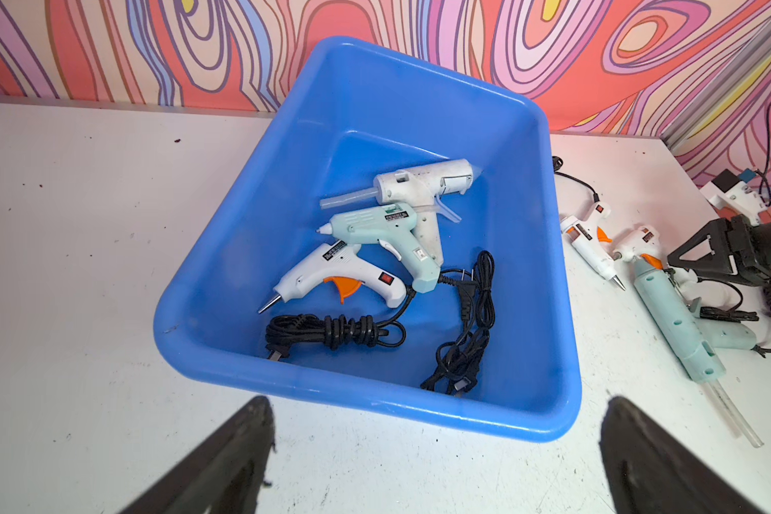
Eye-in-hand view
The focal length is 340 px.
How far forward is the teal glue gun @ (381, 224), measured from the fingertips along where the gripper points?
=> About 28 centimetres.
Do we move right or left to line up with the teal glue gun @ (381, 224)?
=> Left.
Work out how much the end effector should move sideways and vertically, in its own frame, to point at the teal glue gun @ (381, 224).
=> 6 centimetres left and 9 centimetres down.
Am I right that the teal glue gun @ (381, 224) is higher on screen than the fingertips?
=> Yes.
